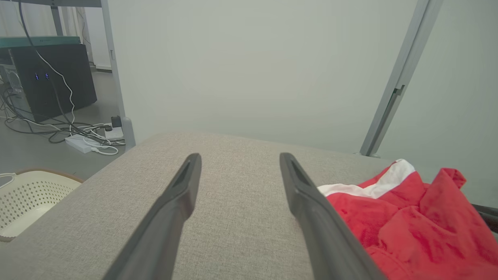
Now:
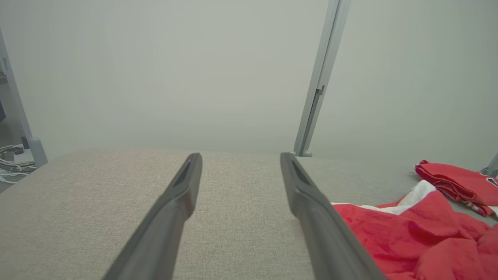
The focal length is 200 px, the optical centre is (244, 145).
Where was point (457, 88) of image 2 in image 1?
out of view
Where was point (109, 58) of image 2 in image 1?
[194, 52]
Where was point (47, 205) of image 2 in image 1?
[159, 170]
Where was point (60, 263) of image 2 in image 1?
hidden
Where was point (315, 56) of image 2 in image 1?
[398, 52]
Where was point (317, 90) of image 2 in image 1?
[396, 89]
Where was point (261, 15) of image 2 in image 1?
[343, 9]
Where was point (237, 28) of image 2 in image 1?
[315, 23]
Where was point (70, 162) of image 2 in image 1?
[168, 138]
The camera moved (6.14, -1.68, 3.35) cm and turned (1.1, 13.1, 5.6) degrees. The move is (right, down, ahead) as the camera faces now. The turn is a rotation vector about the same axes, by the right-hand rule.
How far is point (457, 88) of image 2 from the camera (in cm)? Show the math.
In image 1: out of view, so can't triangulate
Depth by eye ≈ 73.8 cm
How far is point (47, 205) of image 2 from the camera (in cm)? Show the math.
In image 1: (159, 170)
Lens distortion: too large to triangulate
Depth by eye ≈ 26.3 cm
